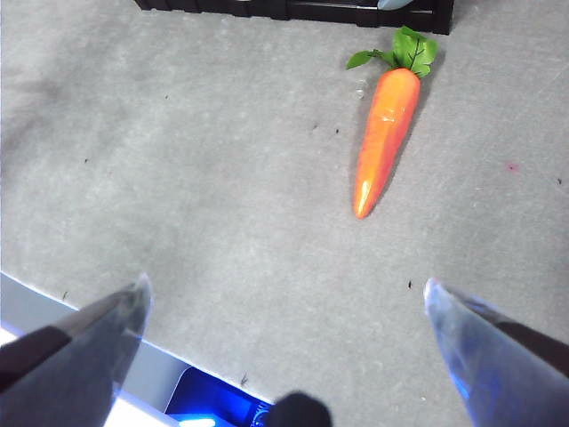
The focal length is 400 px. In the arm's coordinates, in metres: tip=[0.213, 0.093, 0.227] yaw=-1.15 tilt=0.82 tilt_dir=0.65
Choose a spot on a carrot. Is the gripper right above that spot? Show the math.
Carrot: pixel (384, 137)
Going straight down, the gripper lands at: (351, 349)
Offset right in the image ~ 0.041 m
Offset up in the image ~ 0.170 m
Image right, in the arm's axes = (cos(yaw), sin(yaw)) = (cos(-1.15), sin(-1.15)) = (0.408, -0.913)
Image up, in the arm's axes = (-sin(yaw), cos(yaw)) = (0.913, 0.408)
Move = offset right * image right + offset up * image up = 0.041 * (0.408, -0.913) + 0.170 * (0.913, 0.408) = (0.172, 0.032) m
Goal = tip + move = (0.213, 0.093) + (0.172, 0.032) = (0.385, 0.125) m
Distance to move = sqrt(0.172**2 + 0.032**2) = 0.175 m
Lined up (within 0.02 m)? 0.175 >= 0.02, so no
